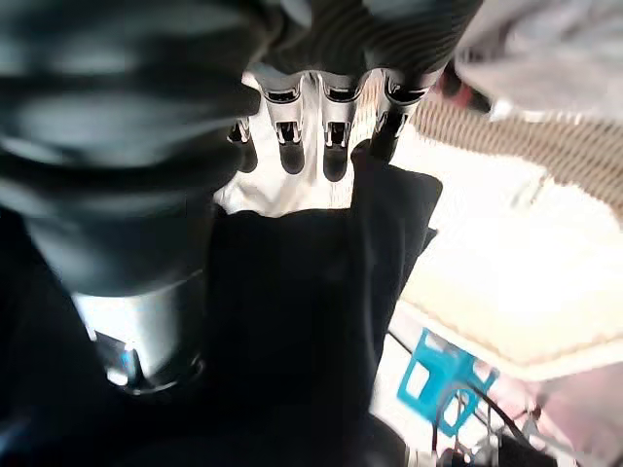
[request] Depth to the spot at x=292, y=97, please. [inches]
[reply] 5.0 inches
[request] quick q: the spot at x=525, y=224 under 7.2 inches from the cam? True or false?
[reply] false
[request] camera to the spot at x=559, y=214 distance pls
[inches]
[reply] 10.8 inches
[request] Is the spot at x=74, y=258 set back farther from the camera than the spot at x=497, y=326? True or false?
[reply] false
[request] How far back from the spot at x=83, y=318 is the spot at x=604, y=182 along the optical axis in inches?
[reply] 6.3 inches
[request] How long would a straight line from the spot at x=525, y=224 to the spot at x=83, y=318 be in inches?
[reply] 13.9 inches
